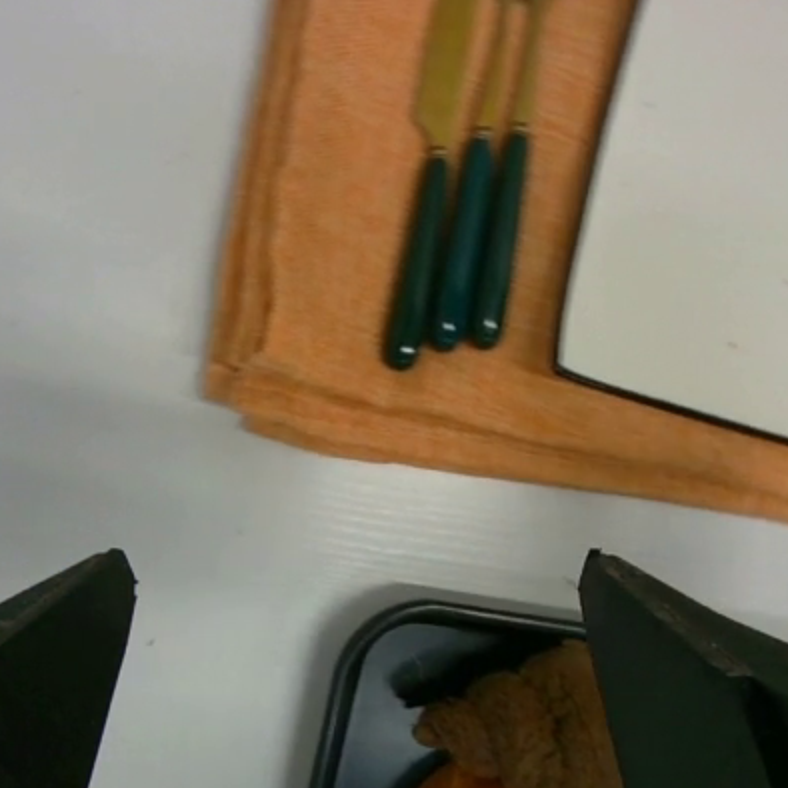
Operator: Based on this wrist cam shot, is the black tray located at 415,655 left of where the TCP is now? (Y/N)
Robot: N
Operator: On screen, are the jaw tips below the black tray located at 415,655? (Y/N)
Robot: N
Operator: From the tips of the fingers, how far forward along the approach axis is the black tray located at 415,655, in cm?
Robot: roughly 7.5 cm
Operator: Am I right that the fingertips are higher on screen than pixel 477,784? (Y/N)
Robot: Y
